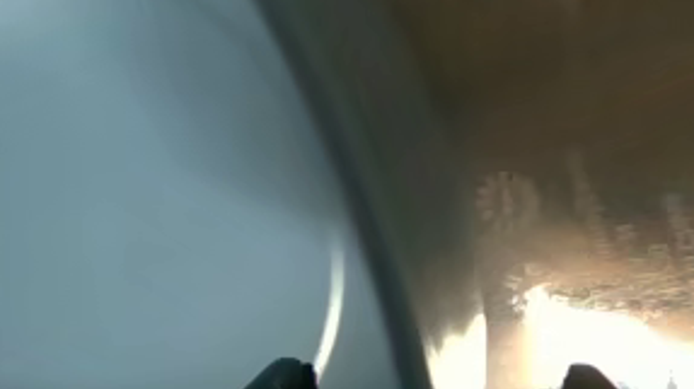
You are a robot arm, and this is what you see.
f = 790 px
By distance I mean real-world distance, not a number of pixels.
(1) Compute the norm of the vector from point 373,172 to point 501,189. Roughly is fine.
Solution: 2 cm
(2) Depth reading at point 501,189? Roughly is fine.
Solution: 12 cm
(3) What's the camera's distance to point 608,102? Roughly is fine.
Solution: 11 cm
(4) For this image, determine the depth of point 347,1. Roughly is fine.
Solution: 12 cm
